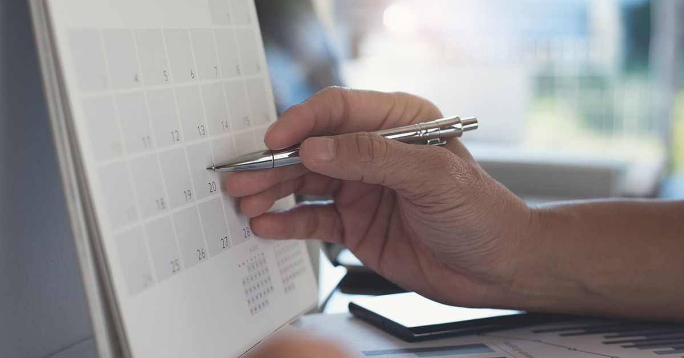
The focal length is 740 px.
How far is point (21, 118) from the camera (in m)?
0.314
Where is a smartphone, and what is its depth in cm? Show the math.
Pixel: (437, 317)
Endpoints: (349, 309), (560, 319)
Span in pixels = sqrt((560 - 349)**2 + (319 - 309)**2) = 211 px
Actual span ~ 11.3 cm
Distance from the camera = focal length * actual span / span in pixels = 740 * 11.3 / 211 = 39.6 cm
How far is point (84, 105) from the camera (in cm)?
27.8
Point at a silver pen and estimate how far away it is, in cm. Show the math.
Pixel: (397, 134)
Endpoints: (208, 169), (475, 123)
Span in pixels = sqrt((475 - 208)**2 + (169 - 123)**2) = 271 px
Actual span ~ 14.1 cm
Distance from the camera = focal length * actual span / span in pixels = 740 * 14.1 / 271 = 38.5 cm
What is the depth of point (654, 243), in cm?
41.7
